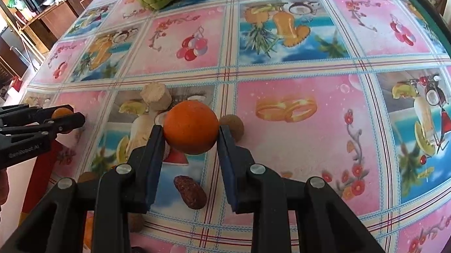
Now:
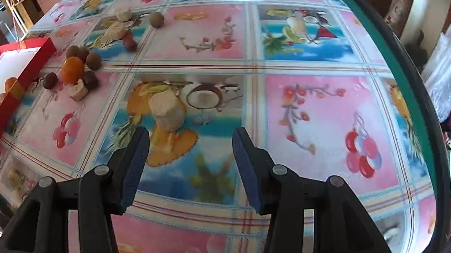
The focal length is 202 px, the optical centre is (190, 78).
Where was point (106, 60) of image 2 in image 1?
[150, 209]
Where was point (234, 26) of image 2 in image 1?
[361, 135]
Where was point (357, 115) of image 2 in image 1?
out of view
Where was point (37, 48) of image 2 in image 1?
hidden
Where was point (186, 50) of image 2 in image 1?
hidden
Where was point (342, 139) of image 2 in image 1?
out of view
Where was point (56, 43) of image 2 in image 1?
hidden
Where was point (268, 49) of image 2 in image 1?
[403, 181]
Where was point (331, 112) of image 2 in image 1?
out of view
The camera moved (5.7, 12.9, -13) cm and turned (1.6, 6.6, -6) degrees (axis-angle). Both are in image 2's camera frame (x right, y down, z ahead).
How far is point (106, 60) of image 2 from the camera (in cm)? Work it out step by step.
Match in image 1: (150, 209)
Lens distortion: too large to triangulate
Depth by eye ≈ 25.7 cm
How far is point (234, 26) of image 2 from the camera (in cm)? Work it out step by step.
Match in image 1: (361, 135)
Lens distortion: too large to triangulate
Depth by eye ≈ 25.4 cm
